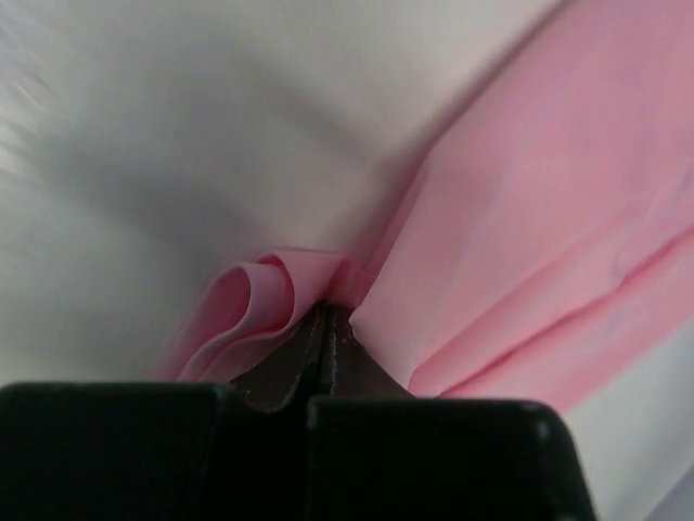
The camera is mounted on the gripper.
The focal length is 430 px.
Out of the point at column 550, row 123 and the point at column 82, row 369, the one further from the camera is the point at column 550, row 123.
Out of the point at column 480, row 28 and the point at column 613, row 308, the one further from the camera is the point at column 613, row 308.
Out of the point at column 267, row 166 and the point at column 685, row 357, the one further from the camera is the point at column 685, row 357.
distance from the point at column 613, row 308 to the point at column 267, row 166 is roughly 226 mm
